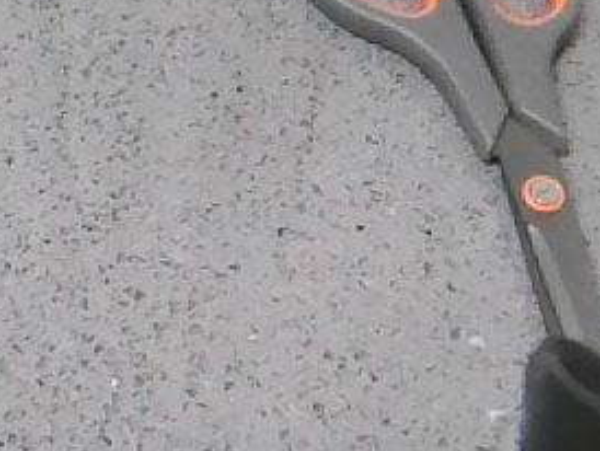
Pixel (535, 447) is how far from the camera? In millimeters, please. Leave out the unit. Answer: 117
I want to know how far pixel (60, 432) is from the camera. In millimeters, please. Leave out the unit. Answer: 247
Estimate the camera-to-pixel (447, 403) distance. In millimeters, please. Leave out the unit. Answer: 262
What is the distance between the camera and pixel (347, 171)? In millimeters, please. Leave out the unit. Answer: 291
